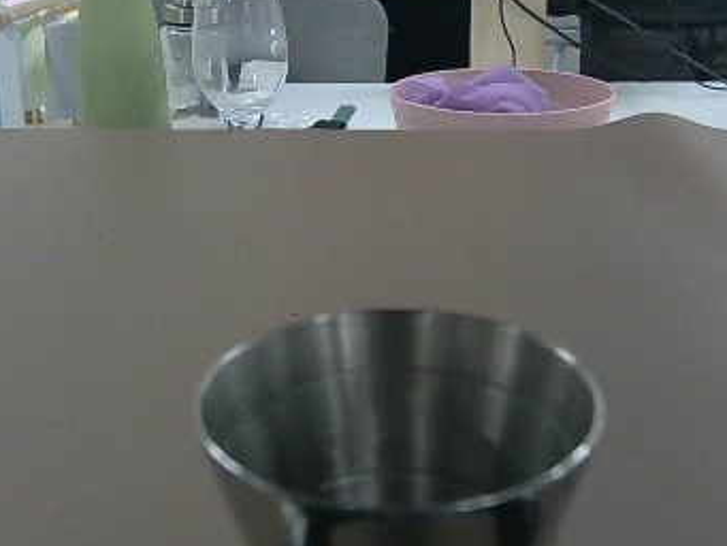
### Taking point [657, 521] as the closer one, how much farther is point [683, 135]? I need it in centimeters.
38.8cm farther.

### From where this photo was taken, how far away is point [467, 212]? I need it in centimeters.
It's 53.2cm away.

### Next: depth of point [263, 28] minus depth of point [26, 455]. I need it in centimeters.
Around 44.0cm, I think.

### I want to know how far point [493, 22] is from the camera. I need it in centimeters.
The camera is 124.6cm from point [493, 22].

### If I'm looking through this camera, how far away is point [244, 453]? I need it in centimeters.
12.8cm, roughly.

